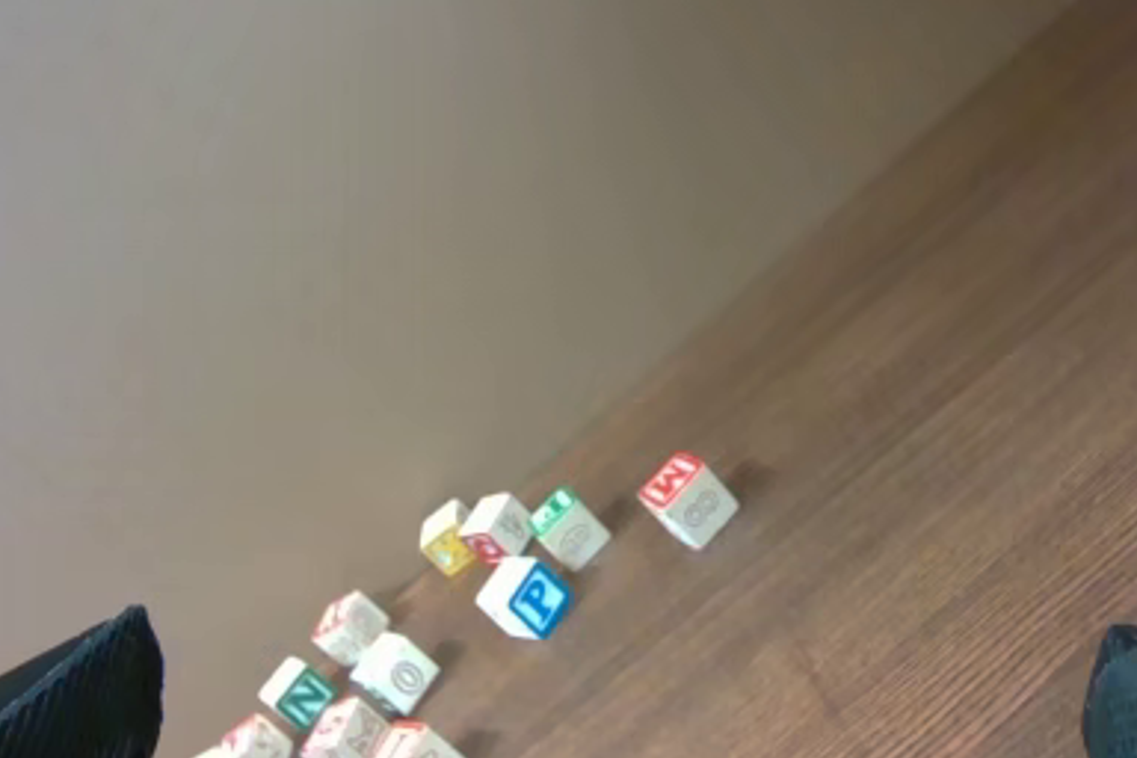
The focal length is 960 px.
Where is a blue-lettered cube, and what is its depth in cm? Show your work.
Location: (525, 596)
Edges: (491, 574), (558, 619)
Size in the image = √((558 - 491)² + (619 - 574)²) = 81 px
Actual size ≈ 4.1 cm
Depth = focal length × actual size / size in the image = 960 × 4.1 / 81 = 48.6 cm
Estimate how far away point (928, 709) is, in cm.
30.8
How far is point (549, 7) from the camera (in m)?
0.584
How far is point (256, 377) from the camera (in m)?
0.588
